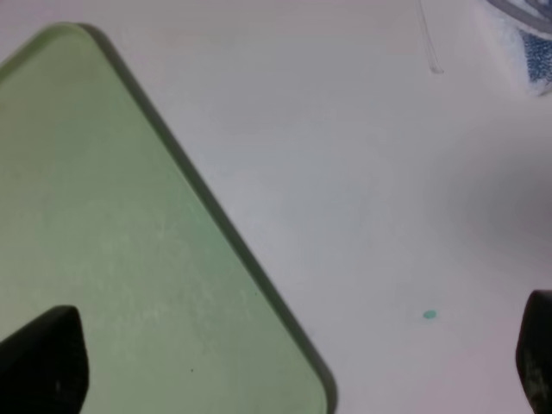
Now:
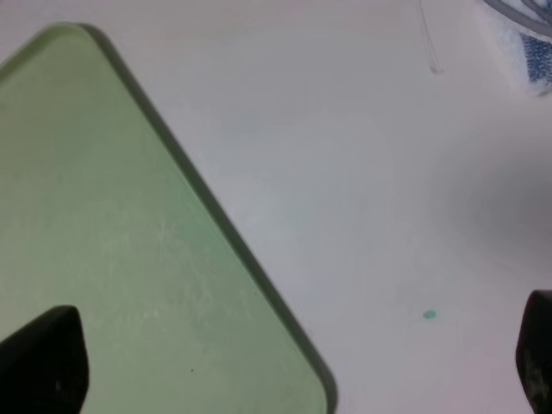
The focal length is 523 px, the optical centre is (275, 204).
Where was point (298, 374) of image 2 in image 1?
[298, 374]
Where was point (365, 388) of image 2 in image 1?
[364, 388]
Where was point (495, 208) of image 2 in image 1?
[495, 208]
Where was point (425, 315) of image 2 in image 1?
[425, 314]
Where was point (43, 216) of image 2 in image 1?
[43, 216]
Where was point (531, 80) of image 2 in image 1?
[531, 80]
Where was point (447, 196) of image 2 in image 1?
[447, 196]
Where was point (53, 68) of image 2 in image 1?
[52, 68]
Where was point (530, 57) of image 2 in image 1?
[531, 57]
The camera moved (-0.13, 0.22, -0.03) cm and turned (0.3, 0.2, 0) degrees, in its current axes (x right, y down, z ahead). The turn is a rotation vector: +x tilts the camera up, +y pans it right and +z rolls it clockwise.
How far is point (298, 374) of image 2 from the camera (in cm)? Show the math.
In image 1: (298, 374)
Lens distortion: small
Corrected for the turn = (298, 374) rotated by (-0.3, -0.2, 0) degrees = (296, 377)
Disparity in y = 377 - 374 = 3 px, too small to triangulate
Depth ≈ 39.1 cm
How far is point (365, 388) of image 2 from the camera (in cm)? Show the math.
In image 1: (364, 388)
Lens distortion: small
Corrected for the turn = (364, 388) rotated by (-0.3, -0.2, 0) degrees = (362, 391)
Disparity in x = 362 - 365 = -3 px, too small to triangulate
Depth ≈ 38.1 cm
